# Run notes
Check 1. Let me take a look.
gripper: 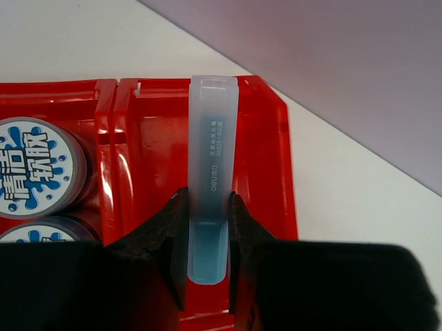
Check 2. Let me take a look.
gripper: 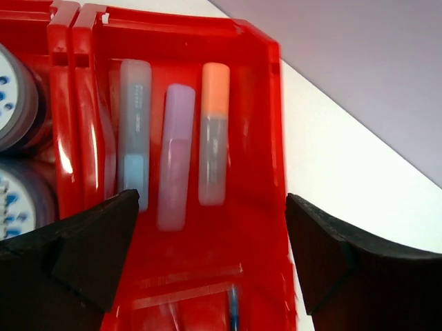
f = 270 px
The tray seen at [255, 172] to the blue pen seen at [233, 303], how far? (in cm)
12.5
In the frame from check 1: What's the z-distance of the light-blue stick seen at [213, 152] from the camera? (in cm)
13.6
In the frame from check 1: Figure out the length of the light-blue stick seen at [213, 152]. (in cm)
11.4
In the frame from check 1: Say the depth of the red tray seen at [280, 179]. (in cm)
19.6
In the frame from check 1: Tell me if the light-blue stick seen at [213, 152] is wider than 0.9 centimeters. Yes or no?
Yes
